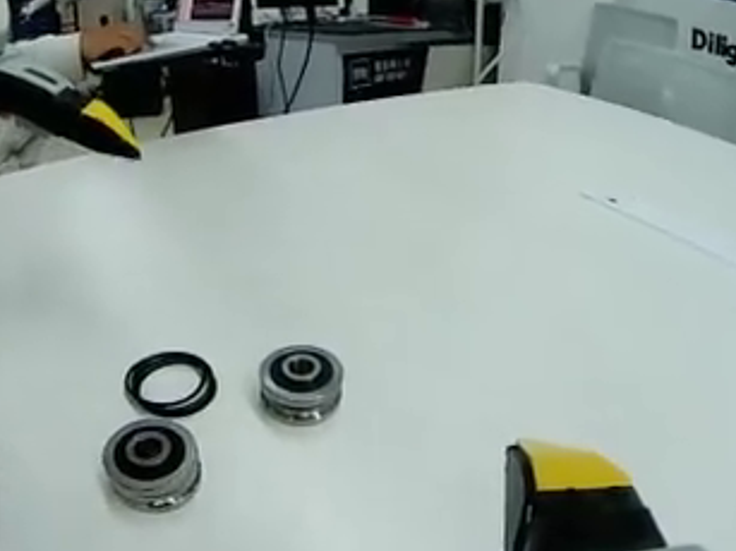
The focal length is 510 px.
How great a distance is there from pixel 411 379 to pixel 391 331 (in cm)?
4.3

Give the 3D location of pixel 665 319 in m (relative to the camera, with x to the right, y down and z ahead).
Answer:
(0.224, 0.039, 0.331)

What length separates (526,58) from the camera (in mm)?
2220

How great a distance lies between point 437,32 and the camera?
2.053m

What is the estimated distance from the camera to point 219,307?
0.318m

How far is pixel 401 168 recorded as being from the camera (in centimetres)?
55.7

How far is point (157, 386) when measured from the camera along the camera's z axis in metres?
0.251

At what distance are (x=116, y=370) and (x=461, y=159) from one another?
0.468 meters

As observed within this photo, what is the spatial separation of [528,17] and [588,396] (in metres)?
2.318

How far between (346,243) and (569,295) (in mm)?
179

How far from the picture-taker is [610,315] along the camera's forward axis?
1.101 feet

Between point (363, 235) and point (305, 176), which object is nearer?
point (363, 235)

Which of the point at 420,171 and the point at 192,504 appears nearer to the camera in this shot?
the point at 192,504

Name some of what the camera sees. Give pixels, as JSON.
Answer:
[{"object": "loose rubber ring", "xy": [169, 382]}]

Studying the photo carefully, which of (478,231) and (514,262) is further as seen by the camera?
(478,231)

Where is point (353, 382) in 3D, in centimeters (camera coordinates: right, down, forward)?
(-0.6, 5.7, 27.0)

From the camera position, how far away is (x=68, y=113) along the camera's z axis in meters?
0.248

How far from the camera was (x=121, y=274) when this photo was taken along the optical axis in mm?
339
